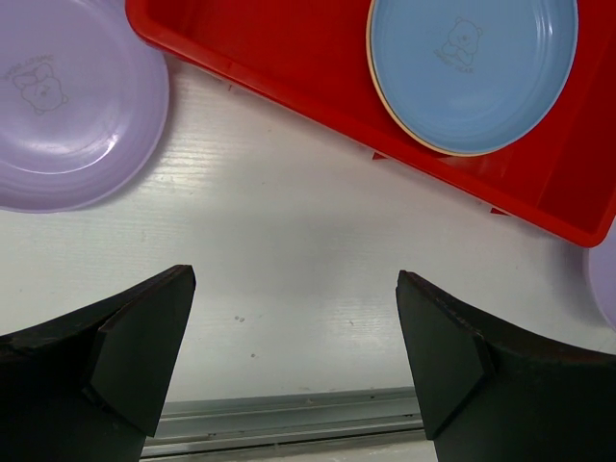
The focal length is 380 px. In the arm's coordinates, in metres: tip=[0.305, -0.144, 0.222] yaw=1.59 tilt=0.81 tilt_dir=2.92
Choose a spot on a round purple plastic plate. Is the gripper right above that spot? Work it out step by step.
Round purple plastic plate: pixel (84, 87)
Spot straight below the gripper: (248, 228)
Gap right in the picture ≈ -0.133 m
Gap up in the picture ≈ 0.120 m
Picture right, in the arm's axes = (cos(yaw), sin(yaw)) = (cos(1.59), sin(1.59)) = (-0.019, 1.000)
Picture up, in the arm's axes = (-sin(yaw), cos(yaw)) = (-1.000, -0.019)
Move = gap right × picture right + gap up × picture up = -0.133 × (-0.019, 1.000) + 0.120 × (-1.000, -0.019) = (-0.117, -0.135) m
Target = tip + move = (0.305, -0.144) + (-0.117, -0.135) = (0.188, -0.279) m
Length of the move = √((-0.117)² + (-0.135)²) = 0.179 m
Lined up (within 0.02 m)? 0.179 ≥ 0.02, so no
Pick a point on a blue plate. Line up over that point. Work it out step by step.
Blue plate: pixel (469, 72)
Spot straight below the gripper: (248, 228)
Gap right in the picture ≈ 0.212 m
Gap up in the picture ≈ 0.151 m
Picture right, in the arm's axes = (cos(yaw), sin(yaw)) = (cos(1.59), sin(1.59)) = (-0.019, 1.000)
Picture up, in the arm's axes = (-sin(yaw), cos(yaw)) = (-1.000, -0.019)
Move = gap right × picture right + gap up × picture up = 0.212 × (-0.019, 1.000) + 0.151 × (-1.000, -0.019) = (-0.155, 0.209) m
Target = tip + move = (0.305, -0.144) + (-0.155, 0.209) = (0.150, 0.065) m
Length of the move = √((-0.155)² + 0.209²) = 0.260 m
Lined up to begin with (within 0.02 m)? 0.260 ≥ 0.02, so no
